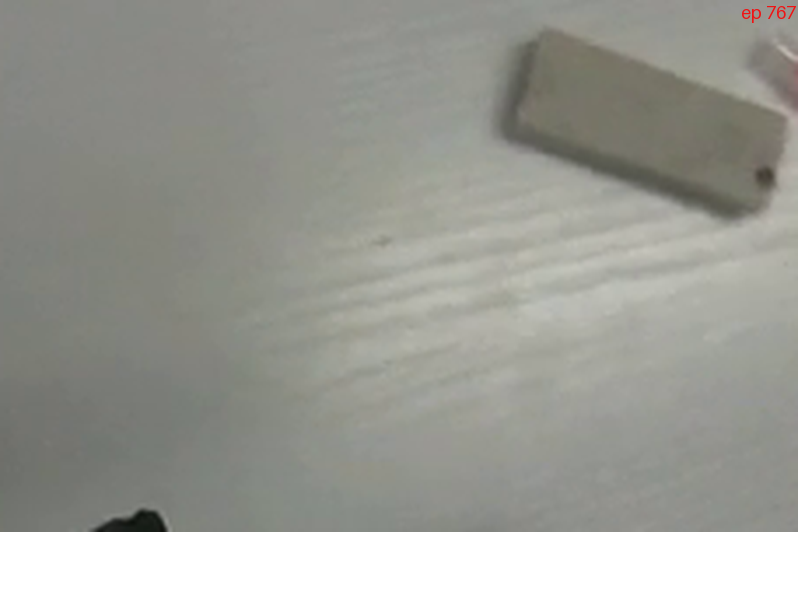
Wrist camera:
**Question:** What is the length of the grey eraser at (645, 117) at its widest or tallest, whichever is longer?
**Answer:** Around 57 mm.

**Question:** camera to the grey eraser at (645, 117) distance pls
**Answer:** Around 276 mm.

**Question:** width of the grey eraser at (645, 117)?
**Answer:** Around 23 mm.

